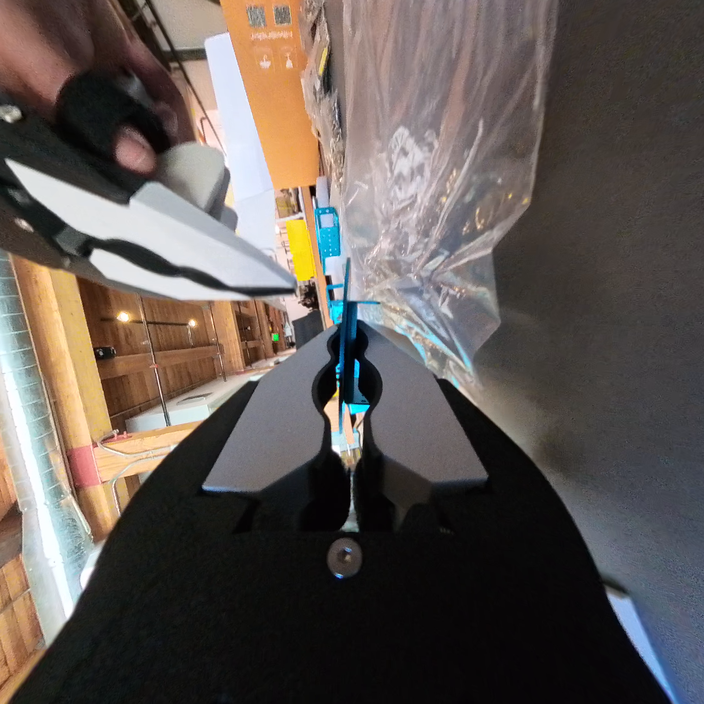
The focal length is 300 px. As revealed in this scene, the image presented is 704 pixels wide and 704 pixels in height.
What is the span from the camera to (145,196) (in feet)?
0.350

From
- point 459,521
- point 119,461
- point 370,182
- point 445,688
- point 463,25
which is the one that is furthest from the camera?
point 119,461

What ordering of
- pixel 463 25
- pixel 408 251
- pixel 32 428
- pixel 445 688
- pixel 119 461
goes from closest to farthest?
pixel 445 688, pixel 463 25, pixel 408 251, pixel 32 428, pixel 119 461

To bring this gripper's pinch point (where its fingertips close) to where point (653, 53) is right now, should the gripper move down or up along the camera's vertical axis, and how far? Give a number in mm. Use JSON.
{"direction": "up", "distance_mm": 30}

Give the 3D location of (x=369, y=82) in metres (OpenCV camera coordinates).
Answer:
(0.010, -0.153, 0.168)

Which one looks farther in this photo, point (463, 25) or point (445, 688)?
point (463, 25)

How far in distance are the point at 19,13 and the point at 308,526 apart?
0.673ft

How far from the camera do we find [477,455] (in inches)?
2.81

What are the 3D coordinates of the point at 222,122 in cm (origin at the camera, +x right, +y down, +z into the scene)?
(-29.9, -53.0, 68.3)

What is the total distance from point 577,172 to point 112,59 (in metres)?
0.208

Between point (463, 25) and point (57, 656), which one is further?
point (463, 25)

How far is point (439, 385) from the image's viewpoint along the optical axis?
3.68 inches

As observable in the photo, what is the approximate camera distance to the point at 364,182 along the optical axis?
21.6cm

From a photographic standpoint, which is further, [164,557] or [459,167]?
[459,167]

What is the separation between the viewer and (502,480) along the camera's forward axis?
0.066 m

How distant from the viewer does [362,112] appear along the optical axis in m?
0.193

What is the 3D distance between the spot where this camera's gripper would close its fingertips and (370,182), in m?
0.116

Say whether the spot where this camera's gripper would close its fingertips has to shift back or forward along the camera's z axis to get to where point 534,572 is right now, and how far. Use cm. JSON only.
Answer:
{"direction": "back", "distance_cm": 10.2}

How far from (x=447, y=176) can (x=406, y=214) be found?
0.149ft

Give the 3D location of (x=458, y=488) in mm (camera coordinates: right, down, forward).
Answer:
(23, 30, 65)

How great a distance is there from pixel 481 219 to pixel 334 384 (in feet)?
0.237

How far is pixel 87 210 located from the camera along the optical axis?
4.36 inches

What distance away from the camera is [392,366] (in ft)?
0.333

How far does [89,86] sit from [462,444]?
173mm

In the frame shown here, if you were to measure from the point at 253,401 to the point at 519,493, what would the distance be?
0.071m

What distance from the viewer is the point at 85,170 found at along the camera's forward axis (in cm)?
9.9

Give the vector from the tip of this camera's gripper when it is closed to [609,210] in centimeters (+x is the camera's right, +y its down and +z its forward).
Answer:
(4.8, -1.2, -9.8)
